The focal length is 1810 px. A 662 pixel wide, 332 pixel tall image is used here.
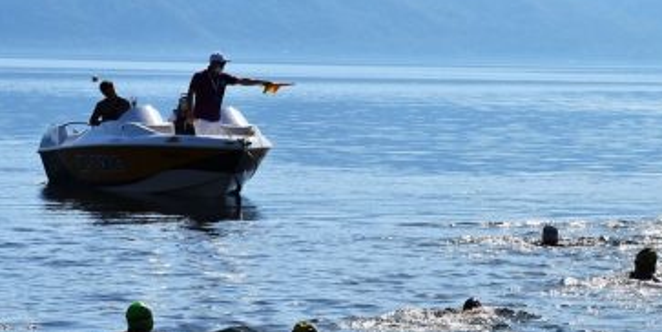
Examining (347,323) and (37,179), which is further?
(37,179)

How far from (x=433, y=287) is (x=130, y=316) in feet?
22.3

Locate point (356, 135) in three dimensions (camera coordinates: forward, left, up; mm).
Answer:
(76402, -1077, 1268)

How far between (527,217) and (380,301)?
13495 millimetres

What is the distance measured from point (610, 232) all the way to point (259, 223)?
7.39 metres

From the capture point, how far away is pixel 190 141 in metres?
40.5

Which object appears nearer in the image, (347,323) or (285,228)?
(347,323)

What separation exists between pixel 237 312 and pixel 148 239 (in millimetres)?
9389

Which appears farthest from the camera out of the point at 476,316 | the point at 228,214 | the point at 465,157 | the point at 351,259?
the point at 465,157

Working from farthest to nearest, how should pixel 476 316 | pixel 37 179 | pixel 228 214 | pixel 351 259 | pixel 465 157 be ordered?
pixel 465 157 > pixel 37 179 > pixel 228 214 > pixel 351 259 > pixel 476 316

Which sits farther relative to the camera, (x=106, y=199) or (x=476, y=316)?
(x=106, y=199)

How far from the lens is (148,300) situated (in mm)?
26302

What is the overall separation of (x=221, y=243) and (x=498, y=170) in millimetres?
22740

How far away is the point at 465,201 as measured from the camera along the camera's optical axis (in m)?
43.5

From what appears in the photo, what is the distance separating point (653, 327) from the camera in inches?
933

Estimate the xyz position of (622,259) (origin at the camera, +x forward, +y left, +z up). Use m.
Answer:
(30.62, -4.96, -1.60)

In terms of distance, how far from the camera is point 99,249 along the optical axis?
107ft

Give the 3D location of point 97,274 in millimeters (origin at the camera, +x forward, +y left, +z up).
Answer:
(29088, 3718, -1730)

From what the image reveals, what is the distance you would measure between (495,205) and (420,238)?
7.91 m

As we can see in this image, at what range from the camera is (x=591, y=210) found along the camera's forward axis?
4096 cm

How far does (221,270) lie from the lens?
97.6ft

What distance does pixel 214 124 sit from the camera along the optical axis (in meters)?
41.9

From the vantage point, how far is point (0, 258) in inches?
1229
